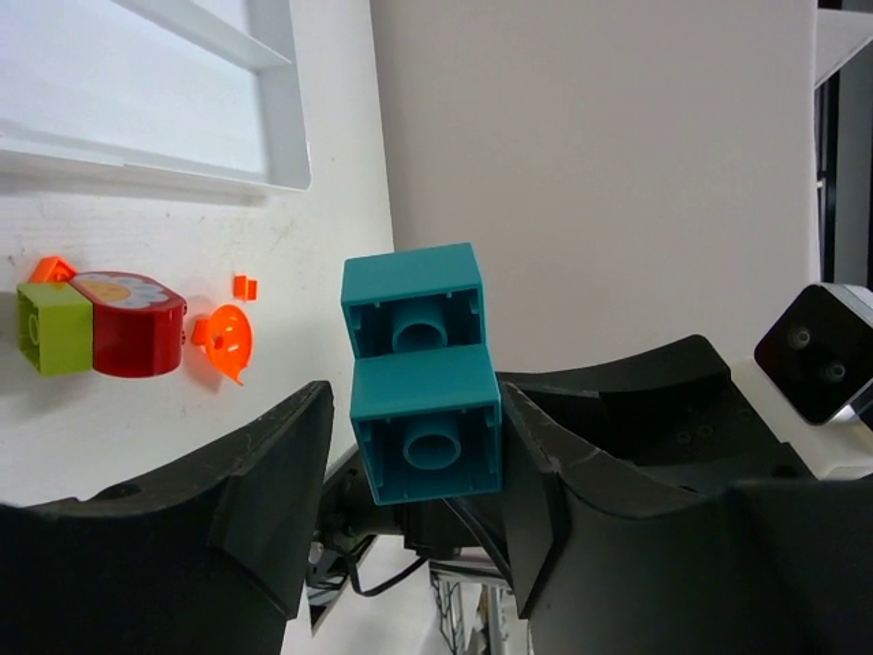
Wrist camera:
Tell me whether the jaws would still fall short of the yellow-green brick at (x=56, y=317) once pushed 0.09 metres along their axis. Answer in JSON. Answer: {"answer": false}
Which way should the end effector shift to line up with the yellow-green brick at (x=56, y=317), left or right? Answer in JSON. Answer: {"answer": "left"}
